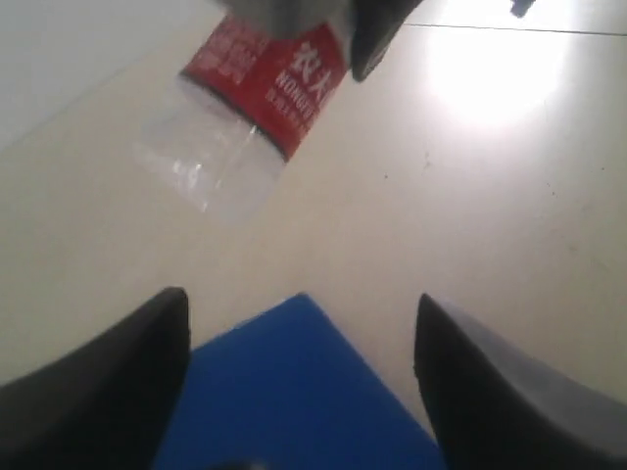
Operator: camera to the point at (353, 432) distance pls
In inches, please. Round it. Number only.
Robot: 9
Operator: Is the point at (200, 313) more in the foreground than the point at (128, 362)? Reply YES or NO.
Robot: NO
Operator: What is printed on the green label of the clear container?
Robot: The label is red, not green; it has white Chinese characters and smaller lettering.
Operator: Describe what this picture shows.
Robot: A blurry, tilted view of a pale, shiny surface with a clear container with a red label near the top, a flat blue object at the bottom, and dark gripper fingers at the lower edge.
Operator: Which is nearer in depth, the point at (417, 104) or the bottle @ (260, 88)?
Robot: bottle @ (260, 88)
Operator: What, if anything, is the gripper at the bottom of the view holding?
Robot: Nothing visible
